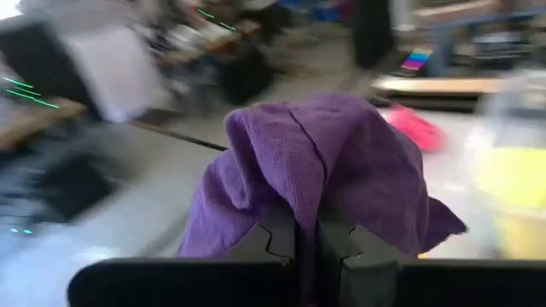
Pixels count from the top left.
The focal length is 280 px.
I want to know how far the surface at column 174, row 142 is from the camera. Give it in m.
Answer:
3.189
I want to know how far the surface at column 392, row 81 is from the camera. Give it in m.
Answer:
0.784
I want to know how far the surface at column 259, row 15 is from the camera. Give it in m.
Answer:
4.152
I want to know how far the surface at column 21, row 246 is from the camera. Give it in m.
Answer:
2.206
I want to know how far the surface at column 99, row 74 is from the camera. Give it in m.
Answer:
3.401
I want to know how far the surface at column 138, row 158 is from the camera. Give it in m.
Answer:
3.092
